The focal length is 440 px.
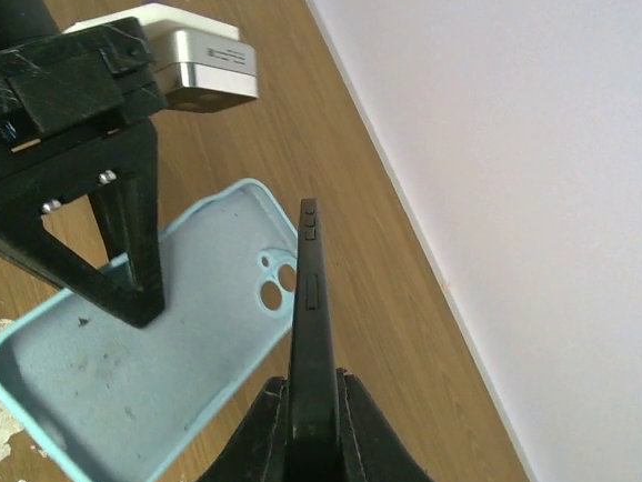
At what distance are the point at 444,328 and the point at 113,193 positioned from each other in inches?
16.91

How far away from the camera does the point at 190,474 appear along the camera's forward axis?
0.991 ft

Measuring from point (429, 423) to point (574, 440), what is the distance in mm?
178

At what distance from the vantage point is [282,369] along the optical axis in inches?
14.71

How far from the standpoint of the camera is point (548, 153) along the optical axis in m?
0.442

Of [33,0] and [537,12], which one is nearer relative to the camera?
[33,0]

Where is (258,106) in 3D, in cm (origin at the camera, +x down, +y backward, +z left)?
(-14.9, -48.2, 7.0)

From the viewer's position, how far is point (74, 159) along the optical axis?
13.6 centimetres

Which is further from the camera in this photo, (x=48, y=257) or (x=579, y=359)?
(x=579, y=359)

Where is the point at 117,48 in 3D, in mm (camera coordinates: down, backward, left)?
(-56, -125, 59)

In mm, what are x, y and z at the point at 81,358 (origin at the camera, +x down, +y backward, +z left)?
(44, -159, 90)

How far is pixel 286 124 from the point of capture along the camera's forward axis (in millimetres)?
494

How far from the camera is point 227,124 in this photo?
447 mm

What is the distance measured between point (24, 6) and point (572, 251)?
1.548ft

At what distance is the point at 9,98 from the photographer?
10.6 centimetres

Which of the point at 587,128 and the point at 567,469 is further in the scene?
the point at 567,469

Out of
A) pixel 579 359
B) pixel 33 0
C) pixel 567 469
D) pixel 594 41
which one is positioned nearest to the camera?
pixel 33 0

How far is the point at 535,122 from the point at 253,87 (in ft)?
1.172

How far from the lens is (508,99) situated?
1.510ft

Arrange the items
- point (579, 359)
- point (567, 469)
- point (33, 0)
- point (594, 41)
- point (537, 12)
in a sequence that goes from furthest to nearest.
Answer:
point (567, 469) > point (579, 359) > point (537, 12) > point (594, 41) > point (33, 0)

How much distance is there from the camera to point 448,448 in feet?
1.463

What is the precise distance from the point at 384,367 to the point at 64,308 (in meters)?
0.341
